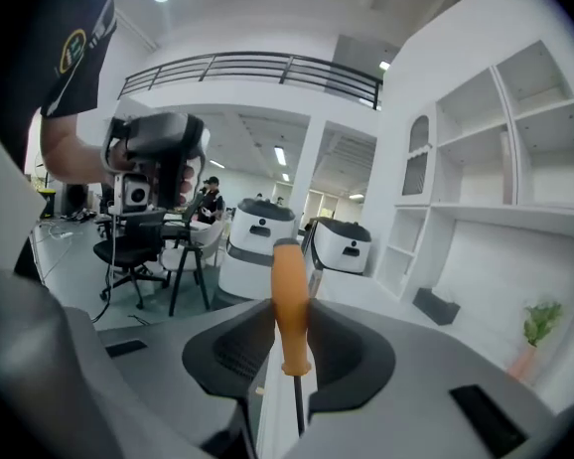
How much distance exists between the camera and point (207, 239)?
1395mm

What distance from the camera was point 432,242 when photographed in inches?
21.82

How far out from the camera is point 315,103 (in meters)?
1.622

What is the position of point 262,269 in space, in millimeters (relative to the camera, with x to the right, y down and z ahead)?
(-200, 329, 1205)

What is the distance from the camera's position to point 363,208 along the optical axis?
5.990ft

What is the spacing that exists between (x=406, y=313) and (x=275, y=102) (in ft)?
8.086

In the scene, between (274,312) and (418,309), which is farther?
(418,309)

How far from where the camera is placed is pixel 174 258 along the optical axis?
1121 millimetres

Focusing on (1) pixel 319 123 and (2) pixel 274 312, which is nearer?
(2) pixel 274 312

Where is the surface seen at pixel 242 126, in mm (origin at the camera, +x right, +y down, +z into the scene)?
(-891, -2013, 2558)

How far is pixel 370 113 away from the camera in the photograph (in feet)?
5.236

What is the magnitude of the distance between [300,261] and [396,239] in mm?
990

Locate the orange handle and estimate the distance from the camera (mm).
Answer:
(289, 289), 105 mm

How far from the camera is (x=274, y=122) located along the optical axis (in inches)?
91.86

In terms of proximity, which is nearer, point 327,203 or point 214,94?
point 214,94

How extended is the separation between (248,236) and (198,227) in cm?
129.6

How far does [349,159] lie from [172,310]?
12.374 feet

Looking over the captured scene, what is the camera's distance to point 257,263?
1.194 meters
